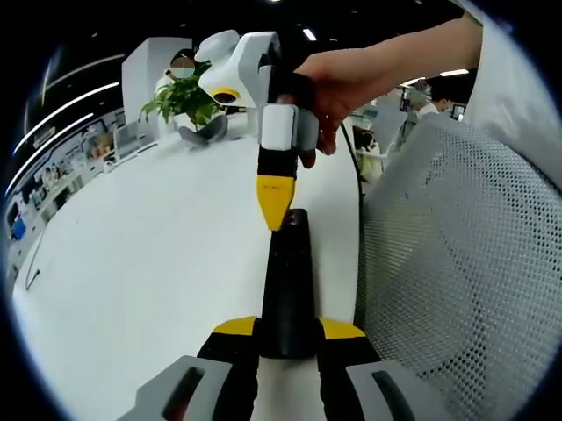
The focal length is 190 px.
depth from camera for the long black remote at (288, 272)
5.4 inches
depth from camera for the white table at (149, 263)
6.3 inches
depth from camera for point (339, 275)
6.1 inches
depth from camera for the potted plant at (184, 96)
16.9 inches
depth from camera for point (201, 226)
8.2 inches
